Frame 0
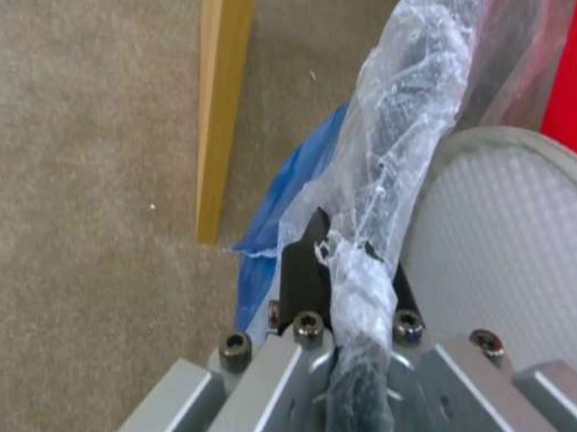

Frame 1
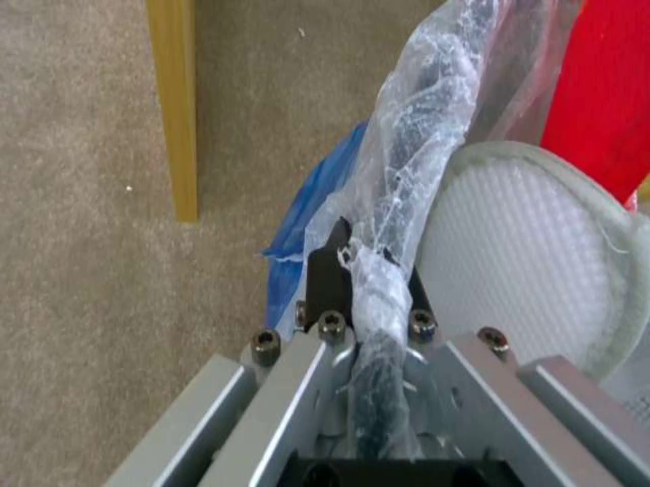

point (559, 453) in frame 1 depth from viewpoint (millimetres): 57
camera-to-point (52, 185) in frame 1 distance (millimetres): 369
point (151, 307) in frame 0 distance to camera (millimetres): 406
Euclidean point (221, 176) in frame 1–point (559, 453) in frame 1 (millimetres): 426
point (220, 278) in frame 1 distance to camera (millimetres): 389
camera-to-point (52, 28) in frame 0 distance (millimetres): 544
